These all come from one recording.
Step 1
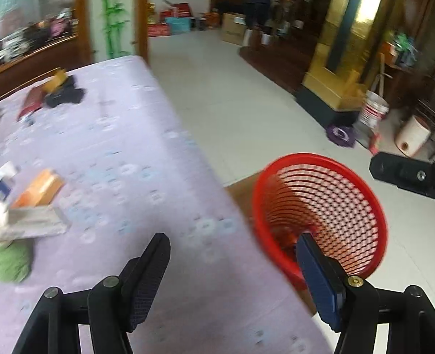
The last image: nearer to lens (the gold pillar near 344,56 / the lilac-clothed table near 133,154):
the lilac-clothed table
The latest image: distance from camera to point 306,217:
0.400 m
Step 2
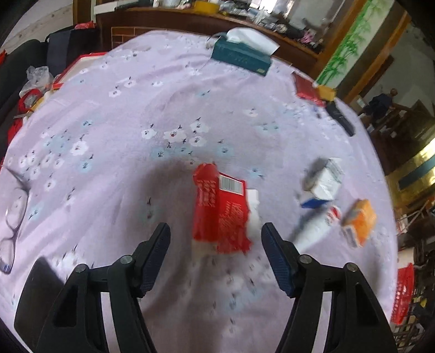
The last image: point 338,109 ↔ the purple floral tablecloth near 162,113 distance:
0.474 m
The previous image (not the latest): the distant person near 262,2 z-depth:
2.007 m
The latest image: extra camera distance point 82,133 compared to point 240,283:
0.028 m
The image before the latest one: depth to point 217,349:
0.170 m
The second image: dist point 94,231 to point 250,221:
0.167 m
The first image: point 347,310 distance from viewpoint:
0.059 m
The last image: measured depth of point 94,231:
0.129 m
